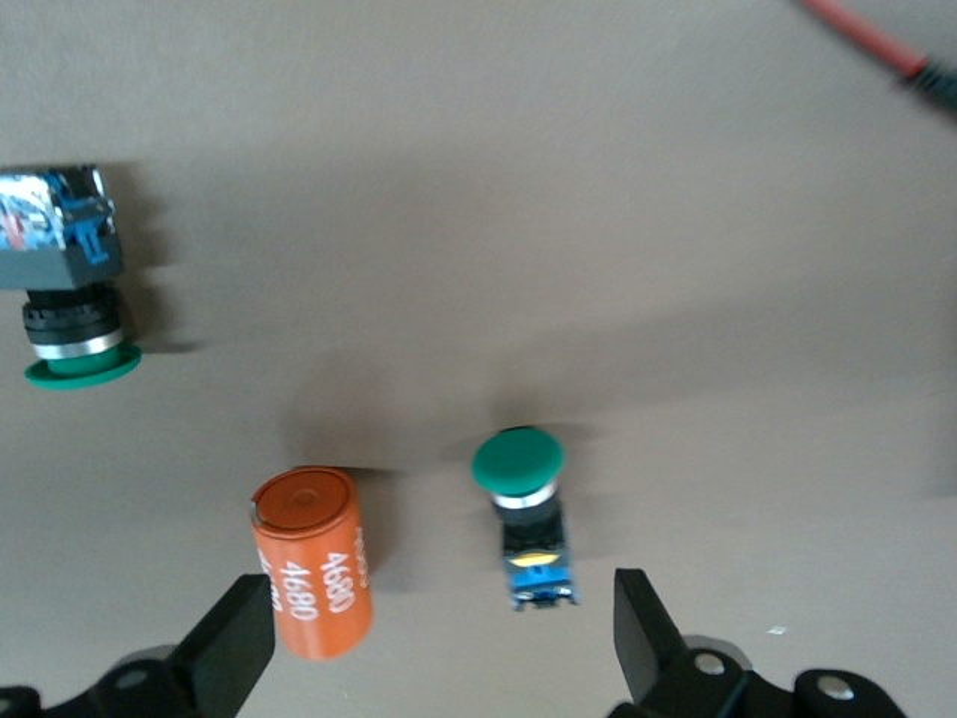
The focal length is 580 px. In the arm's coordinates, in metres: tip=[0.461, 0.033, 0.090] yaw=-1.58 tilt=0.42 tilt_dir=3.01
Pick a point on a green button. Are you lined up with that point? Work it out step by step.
Green button: at (519, 459)
Going straight down, the gripper lands at: (469, 400)
Offset right in the image ≈ 0.021 m
Offset up in the image ≈ -0.015 m
Image right, in the arm's axes = (cos(yaw), sin(yaw)) = (cos(-1.58), sin(-1.58)) = (-0.009, -1.000)
Image up, in the arm's axes = (-sin(yaw), cos(yaw)) = (1.000, -0.009)
Move = offset right × image right + offset up × image up = 0.021 × (-0.009, -1.000) + (-0.015) × (1.000, -0.009) = (-0.015, -0.021) m
Target = tip + move = (0.461, 0.033) + (-0.015, -0.021) = (0.446, 0.012) m
Distance to move = √((-0.015)² + (-0.021)²) = 0.026 m
Lined up (within 0.02 m)? 0.026 ≥ 0.02, so no
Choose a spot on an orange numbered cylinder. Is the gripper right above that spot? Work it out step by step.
Orange numbered cylinder: at (307, 522)
Going straight down, the gripper lands at: (469, 400)
Offset right in the image ≈ -0.067 m
Offset up in the image ≈ -0.038 m
Image right, in the arm's axes = (cos(yaw), sin(yaw)) = (cos(-1.58), sin(-1.58)) = (-0.009, -1.000)
Image up, in the arm's axes = (-sin(yaw), cos(yaw)) = (1.000, -0.009)
Move = offset right × image right + offset up × image up = -0.067 × (-0.009, -1.000) + (-0.038) × (1.000, -0.009) = (-0.037, 0.067) m
Target = tip + move = (0.461, 0.033) + (-0.037, 0.067) = (0.424, 0.100) m
Distance to move = √((-0.037)² + 0.067²) = 0.077 m
Lined up (within 0.02 m)? 0.077 ≥ 0.02, so no
